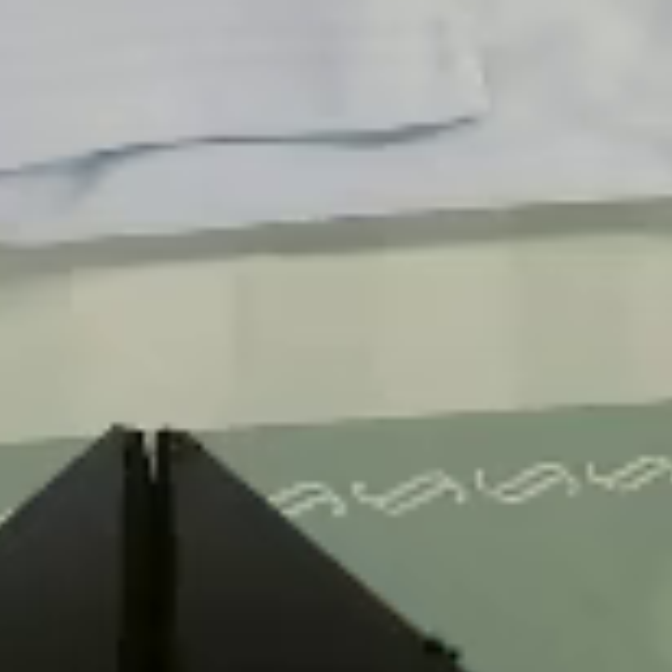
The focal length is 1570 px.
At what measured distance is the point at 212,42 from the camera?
1.141 feet

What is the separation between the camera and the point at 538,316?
1.309 ft

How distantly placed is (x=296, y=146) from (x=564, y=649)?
0.147 m

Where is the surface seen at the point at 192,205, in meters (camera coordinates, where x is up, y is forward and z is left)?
(0.029, 0.347, 0.032)

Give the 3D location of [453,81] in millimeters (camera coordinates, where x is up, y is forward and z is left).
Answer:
(62, 383, -28)

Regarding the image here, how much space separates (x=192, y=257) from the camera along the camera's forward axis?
1.141 feet

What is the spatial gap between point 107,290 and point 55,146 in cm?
3.3

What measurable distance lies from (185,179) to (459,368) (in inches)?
3.41

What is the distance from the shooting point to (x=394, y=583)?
1.247ft

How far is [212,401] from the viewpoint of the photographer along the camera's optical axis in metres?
0.352

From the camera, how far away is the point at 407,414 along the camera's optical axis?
38.0 cm

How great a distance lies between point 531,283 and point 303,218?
6.8 cm

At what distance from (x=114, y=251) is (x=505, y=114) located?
0.111m

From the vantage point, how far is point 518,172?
39.4cm

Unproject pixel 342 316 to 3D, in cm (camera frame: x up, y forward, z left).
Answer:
(0.5, 36.9, -0.1)

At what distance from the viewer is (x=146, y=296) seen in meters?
0.342

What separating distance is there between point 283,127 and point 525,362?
0.089 m

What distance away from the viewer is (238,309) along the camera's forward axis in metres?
0.355
